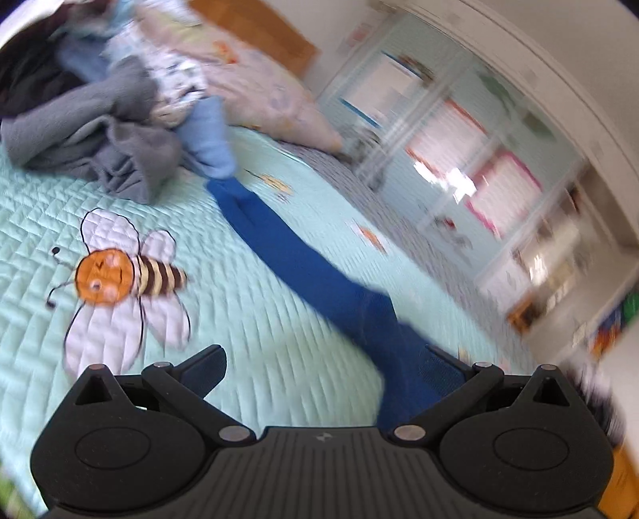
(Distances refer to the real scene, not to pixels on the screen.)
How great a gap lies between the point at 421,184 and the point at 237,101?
1924 mm

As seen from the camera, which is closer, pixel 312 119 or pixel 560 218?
pixel 312 119

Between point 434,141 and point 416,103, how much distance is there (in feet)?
1.162

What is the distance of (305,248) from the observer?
47.3cm

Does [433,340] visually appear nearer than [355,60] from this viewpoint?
Yes

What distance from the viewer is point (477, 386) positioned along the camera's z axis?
7.8cm

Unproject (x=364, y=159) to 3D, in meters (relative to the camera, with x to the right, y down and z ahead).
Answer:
(0.340, -0.985, 2.361)

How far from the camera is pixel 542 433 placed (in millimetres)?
49

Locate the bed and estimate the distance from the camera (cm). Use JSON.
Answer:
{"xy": [248, 319], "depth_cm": 28.5}

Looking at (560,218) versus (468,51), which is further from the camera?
(560,218)

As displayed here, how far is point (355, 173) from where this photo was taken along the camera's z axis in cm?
241.8

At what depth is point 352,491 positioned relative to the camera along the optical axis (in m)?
0.045

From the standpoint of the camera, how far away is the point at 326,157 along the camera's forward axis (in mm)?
1440

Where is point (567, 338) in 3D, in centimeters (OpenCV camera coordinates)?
(229.1, 58.3, 206.5)

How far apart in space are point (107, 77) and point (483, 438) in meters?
0.451

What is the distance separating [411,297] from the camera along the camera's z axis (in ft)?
2.127

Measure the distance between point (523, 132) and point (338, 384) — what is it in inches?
102.31

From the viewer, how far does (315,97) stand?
2.231 meters
